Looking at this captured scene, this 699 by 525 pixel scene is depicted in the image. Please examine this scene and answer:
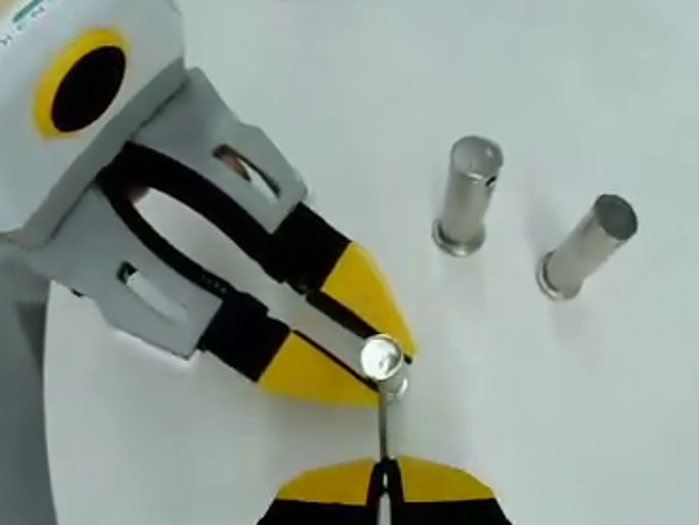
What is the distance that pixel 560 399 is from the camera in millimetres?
160

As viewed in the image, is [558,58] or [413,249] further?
[558,58]

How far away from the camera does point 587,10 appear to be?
0.269 meters

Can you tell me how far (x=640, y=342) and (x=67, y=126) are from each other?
9.48 inches

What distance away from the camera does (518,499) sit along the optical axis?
146mm

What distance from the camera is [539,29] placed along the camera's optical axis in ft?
0.848

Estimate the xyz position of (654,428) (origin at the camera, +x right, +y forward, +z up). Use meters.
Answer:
(0.150, 0.146, -0.082)

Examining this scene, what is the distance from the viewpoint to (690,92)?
22.3cm

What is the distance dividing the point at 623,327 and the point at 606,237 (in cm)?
7.5

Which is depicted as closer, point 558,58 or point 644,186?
point 644,186

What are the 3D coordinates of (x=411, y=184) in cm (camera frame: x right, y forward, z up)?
(3.3, 21.3, 4.2)

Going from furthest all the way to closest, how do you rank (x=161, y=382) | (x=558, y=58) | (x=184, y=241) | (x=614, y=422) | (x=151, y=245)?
(x=558, y=58), (x=184, y=241), (x=161, y=382), (x=614, y=422), (x=151, y=245)

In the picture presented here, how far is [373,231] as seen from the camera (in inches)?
8.06

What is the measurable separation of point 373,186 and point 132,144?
13.2 centimetres

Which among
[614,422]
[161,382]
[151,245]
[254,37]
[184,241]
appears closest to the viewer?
[151,245]

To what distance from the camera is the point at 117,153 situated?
109mm

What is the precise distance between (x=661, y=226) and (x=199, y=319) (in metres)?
0.241

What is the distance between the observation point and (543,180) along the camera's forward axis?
0.205 m

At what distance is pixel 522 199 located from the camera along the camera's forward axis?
202 mm

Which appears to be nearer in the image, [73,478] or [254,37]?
[73,478]

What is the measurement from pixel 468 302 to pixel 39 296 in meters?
0.285

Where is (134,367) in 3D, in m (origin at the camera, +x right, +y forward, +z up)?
(-0.118, 0.193, -0.055)

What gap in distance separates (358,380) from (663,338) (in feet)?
0.537
